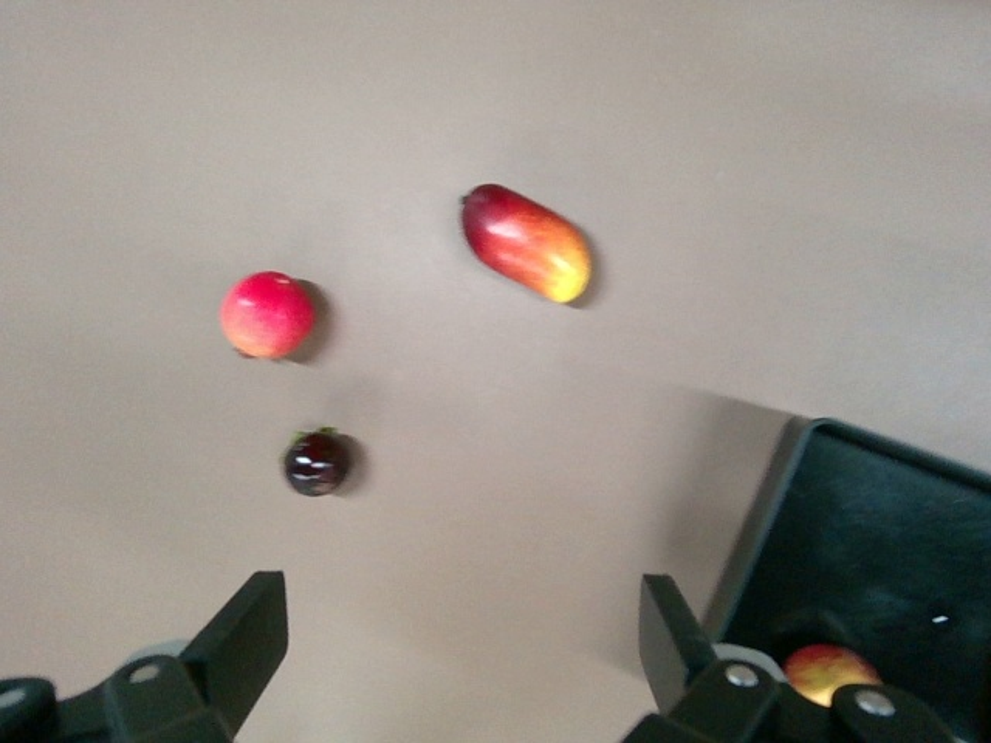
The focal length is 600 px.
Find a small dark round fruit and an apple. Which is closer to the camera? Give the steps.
Small dark round fruit: pixel (318, 462), depth ≈ 53.8 cm
Apple: pixel (832, 671), depth ≈ 42.3 cm
Depths: 42.3 < 53.8
Closer: apple
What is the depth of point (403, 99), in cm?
54.0
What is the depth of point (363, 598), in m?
0.587
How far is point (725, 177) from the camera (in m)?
0.468
